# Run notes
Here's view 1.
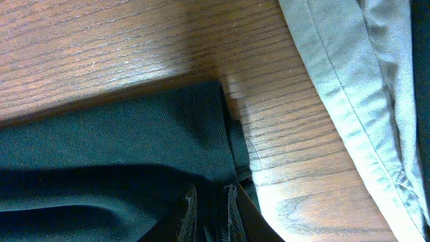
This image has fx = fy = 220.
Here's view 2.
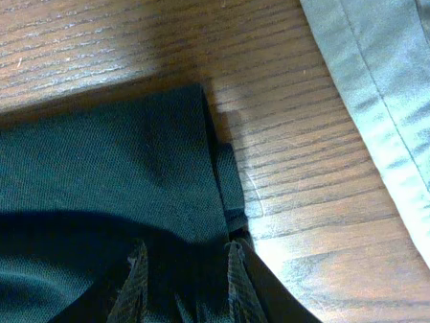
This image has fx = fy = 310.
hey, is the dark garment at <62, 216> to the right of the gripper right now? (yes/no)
No.
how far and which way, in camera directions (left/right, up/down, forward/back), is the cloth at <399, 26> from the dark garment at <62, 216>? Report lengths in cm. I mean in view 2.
Right by 13.0 cm, up by 7.3 cm, back by 2.9 cm.
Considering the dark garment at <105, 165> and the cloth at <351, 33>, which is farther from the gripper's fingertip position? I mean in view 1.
The cloth.
